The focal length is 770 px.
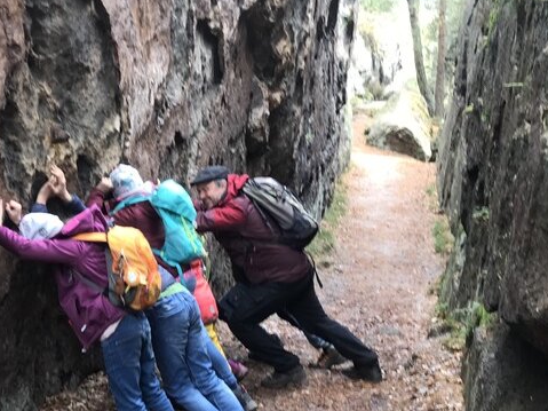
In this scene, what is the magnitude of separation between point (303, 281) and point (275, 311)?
0.48m

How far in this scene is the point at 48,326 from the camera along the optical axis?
713 cm

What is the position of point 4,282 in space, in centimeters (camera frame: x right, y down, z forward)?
(-214, 61, 603)

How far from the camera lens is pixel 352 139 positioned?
3262cm

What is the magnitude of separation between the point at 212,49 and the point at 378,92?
35265 mm

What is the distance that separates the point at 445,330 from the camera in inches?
389

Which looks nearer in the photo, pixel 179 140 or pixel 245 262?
pixel 245 262

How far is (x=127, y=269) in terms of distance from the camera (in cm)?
571

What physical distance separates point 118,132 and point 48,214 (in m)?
1.76

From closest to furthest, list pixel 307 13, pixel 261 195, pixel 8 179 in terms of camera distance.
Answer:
1. pixel 8 179
2. pixel 261 195
3. pixel 307 13

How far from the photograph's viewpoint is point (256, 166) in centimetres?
1443

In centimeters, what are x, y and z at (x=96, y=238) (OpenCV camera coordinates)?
(-136, 25, 585)

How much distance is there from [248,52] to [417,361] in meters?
6.59

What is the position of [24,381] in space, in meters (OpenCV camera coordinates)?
(-2.20, 1.56, 6.72)

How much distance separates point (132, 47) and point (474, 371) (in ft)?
15.2

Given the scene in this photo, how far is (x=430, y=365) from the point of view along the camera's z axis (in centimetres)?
885

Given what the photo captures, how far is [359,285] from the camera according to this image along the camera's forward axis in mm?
14578

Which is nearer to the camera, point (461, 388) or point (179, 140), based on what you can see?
point (461, 388)

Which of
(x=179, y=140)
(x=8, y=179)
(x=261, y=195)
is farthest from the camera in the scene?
(x=179, y=140)

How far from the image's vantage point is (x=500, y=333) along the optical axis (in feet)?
22.2

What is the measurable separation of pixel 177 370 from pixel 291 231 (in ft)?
7.09

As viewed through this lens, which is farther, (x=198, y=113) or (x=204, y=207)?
(x=198, y=113)

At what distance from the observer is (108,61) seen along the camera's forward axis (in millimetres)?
7328
